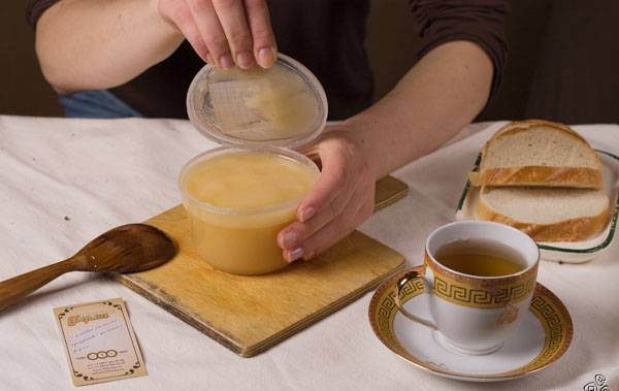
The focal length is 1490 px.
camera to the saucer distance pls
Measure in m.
Approximately 1.1 metres.
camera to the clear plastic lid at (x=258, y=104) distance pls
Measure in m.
Approximately 1.2 metres.
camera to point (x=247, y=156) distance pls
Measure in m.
Approximately 1.2 metres.
